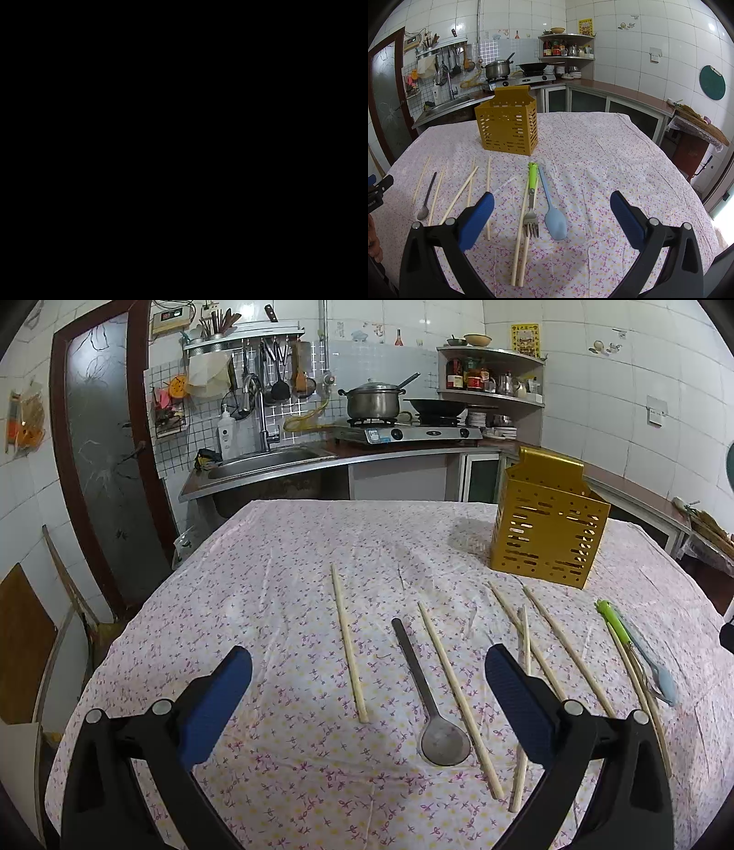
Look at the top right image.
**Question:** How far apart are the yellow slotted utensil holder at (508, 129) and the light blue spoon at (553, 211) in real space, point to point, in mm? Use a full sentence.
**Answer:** The Euclidean distance from the yellow slotted utensil holder at (508, 129) to the light blue spoon at (553, 211) measures 221 mm.

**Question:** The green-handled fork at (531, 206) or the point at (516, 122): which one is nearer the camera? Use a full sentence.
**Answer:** Of the point at (516, 122) and the green-handled fork at (531, 206), the one nearer the lens is the green-handled fork at (531, 206).

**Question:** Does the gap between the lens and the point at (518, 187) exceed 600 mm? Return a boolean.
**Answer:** False

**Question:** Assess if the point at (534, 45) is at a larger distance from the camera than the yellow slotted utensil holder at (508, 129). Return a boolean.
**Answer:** True

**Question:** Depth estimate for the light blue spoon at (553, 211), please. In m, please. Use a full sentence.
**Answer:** In this image, the depth of the light blue spoon at (553, 211) is roughly 0.226 m.

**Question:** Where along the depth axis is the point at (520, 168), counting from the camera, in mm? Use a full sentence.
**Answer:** Along the camera's viewing axis, the point at (520, 168) is 327 mm out.

